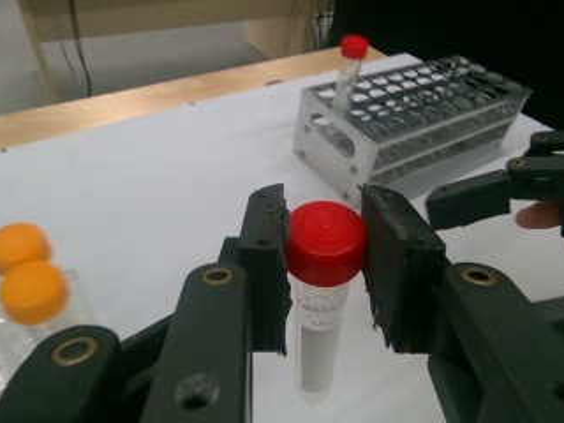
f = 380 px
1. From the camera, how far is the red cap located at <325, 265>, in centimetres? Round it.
approx. 10 centimetres
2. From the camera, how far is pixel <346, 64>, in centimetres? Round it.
approx. 31 centimetres
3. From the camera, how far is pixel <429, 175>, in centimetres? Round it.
approx. 41 centimetres
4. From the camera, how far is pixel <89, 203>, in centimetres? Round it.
approx. 33 centimetres
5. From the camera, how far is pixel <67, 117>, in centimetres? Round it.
approx. 45 centimetres
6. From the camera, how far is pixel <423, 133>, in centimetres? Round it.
approx. 34 centimetres
